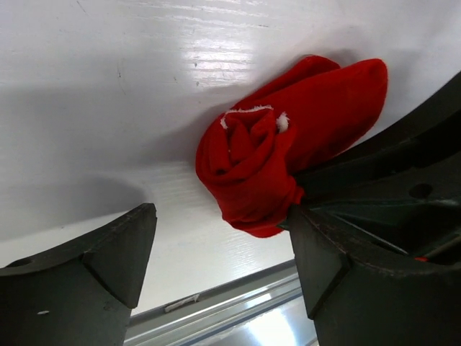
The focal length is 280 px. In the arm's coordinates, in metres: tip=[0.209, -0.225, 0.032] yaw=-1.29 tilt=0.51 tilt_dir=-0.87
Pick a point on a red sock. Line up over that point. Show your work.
Red sock: pixel (310, 114)
Where the gripper would land: (221, 207)
Offset right in the picture ≈ 0.052 m
Offset up in the picture ≈ 0.040 m
Picture right, in the arm's axes = (cos(yaw), sin(yaw)) = (cos(-1.29), sin(-1.29)) = (0.277, -0.961)
Picture up, in the arm's axes = (-sin(yaw), cos(yaw)) = (0.961, 0.277)
Move = offset right * picture right + offset up * picture up = 0.052 * (0.277, -0.961) + 0.040 * (0.961, 0.277) = (0.053, -0.039) m
New position = tip + move = (0.209, -0.225) + (0.053, -0.039) = (0.262, -0.264) m
Length of the move = sqrt(0.053^2 + (-0.039)^2) = 0.066 m
Lined up before the move (within 0.02 m)? 0.066 >= 0.02, so no
